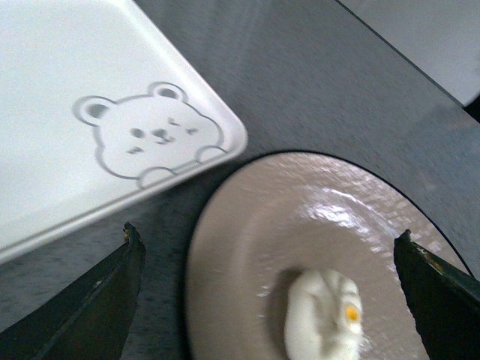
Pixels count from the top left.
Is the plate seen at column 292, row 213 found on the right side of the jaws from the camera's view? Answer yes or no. Yes
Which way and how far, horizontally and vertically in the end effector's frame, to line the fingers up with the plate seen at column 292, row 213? Right by 3.1 cm, down by 6.1 cm
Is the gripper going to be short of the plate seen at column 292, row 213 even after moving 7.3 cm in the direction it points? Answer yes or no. Yes
